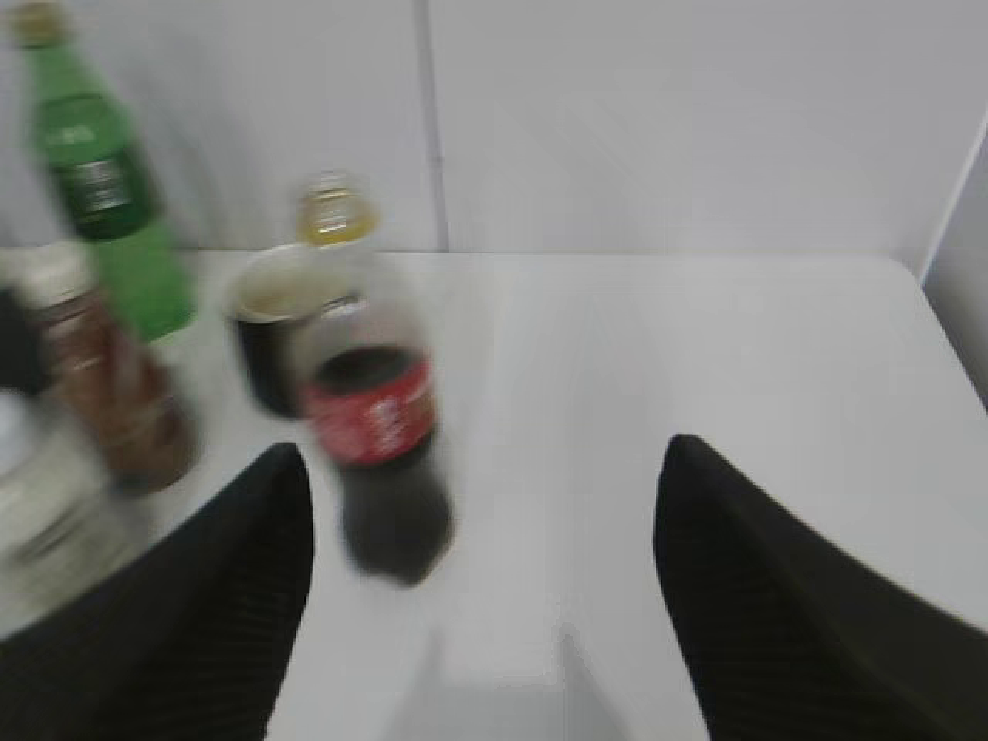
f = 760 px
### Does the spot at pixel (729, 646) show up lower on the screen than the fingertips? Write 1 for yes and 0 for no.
1.

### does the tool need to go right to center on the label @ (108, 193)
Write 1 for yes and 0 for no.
0

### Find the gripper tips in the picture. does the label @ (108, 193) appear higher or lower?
In the picture, the label @ (108, 193) appears higher than the gripper tips.

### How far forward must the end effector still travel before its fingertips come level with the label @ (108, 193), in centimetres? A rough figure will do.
37 cm ahead.

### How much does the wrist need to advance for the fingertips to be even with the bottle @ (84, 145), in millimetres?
Estimated 360 mm.

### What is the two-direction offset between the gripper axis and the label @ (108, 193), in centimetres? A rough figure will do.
Shift 22 cm to the left and 4 cm down.

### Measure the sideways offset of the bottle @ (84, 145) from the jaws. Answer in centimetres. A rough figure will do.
Just about 23 cm to the left.

